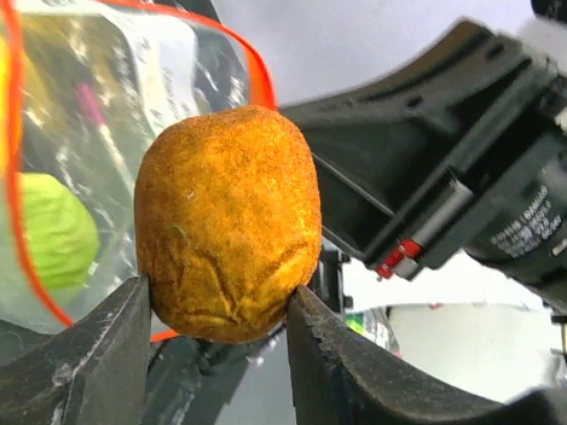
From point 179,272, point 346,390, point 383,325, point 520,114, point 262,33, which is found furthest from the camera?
point 383,325

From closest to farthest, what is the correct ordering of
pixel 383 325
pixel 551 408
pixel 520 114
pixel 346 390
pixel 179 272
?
pixel 551 408, pixel 346 390, pixel 179 272, pixel 520 114, pixel 383 325

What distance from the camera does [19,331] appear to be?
38.5cm

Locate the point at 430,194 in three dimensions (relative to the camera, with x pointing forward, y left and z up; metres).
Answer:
(0.209, -0.056, 0.007)

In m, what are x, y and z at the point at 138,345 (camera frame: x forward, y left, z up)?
(0.111, 0.032, -0.029)

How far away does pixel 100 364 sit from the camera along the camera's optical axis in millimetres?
80

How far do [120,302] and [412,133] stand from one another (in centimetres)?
14.0

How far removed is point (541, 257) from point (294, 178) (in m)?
0.14

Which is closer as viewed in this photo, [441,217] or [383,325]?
[441,217]

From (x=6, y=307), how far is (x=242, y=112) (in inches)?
10.82

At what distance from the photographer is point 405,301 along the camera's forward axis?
545 millimetres

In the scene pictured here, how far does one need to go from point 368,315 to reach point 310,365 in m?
0.90

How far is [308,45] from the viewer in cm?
72.1

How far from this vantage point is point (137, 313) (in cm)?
11.3

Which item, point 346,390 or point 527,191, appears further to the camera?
point 527,191

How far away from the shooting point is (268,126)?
13.4 centimetres

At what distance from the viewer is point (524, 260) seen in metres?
0.23

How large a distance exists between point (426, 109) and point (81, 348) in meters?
0.15

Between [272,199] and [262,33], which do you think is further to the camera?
[262,33]

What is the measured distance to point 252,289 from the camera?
0.13 m

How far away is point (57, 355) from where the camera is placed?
0.08m

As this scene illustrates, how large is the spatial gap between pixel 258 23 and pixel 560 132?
590mm

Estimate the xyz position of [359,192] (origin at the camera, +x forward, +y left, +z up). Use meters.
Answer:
(0.217, -0.030, 0.008)
